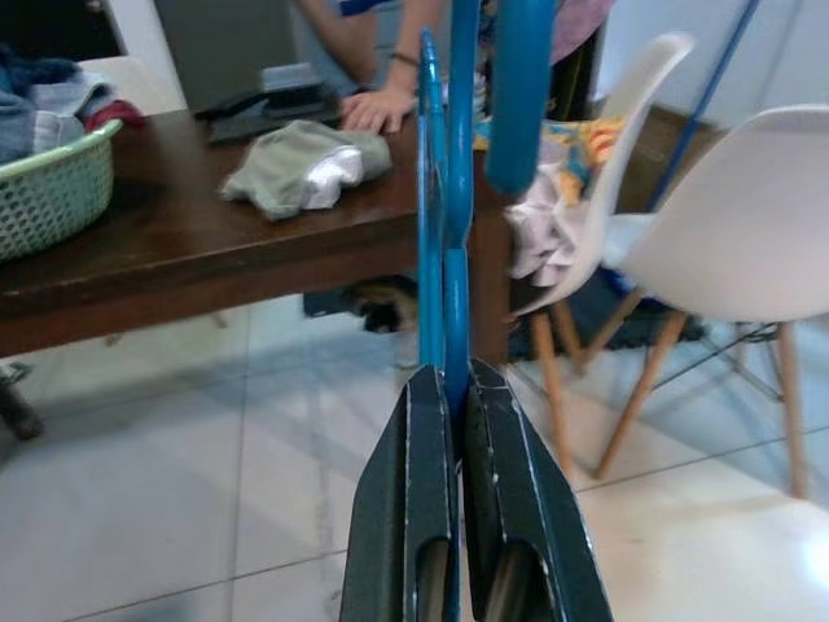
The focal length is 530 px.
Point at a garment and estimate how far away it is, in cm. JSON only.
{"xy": [294, 169], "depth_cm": 51.9}
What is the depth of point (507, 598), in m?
0.068
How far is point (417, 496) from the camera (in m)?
0.069
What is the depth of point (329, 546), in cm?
95.3
